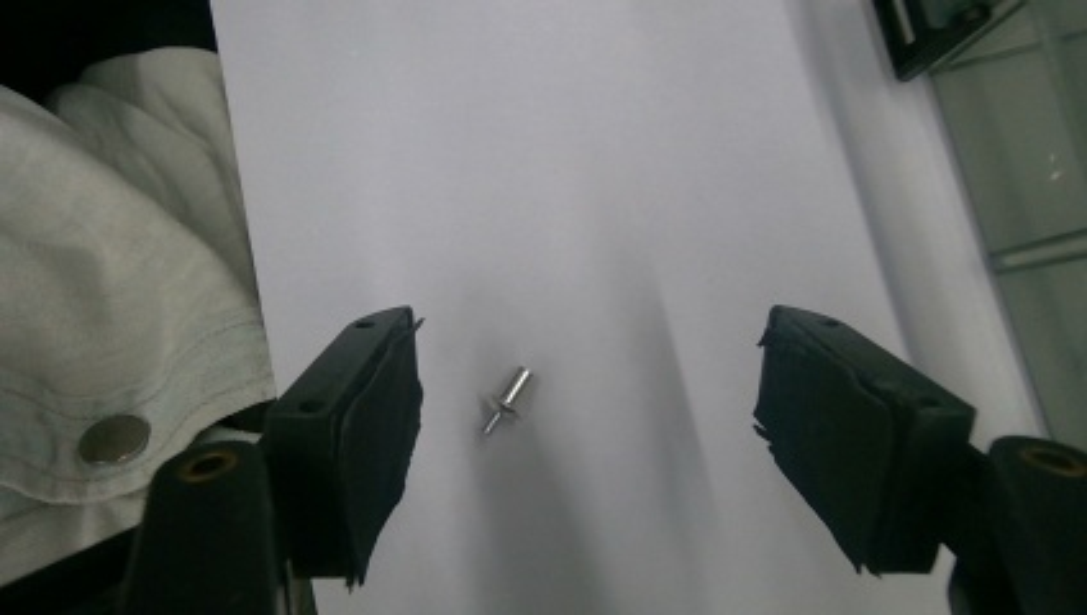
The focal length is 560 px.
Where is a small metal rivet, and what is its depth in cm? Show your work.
Pixel: (114, 439)
Endpoints: (115, 416), (115, 462)
Span in the image = 462 − 416 = 46 px
True span ≈ 1.3 cm
Depth = focal length × true span / span in the image = 560 × 1.3 / 46 = 15.8 cm
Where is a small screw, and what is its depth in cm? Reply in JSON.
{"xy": [503, 403], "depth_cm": 12.6}
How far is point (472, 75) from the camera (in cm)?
13.6
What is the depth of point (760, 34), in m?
0.135
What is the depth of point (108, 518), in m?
0.145
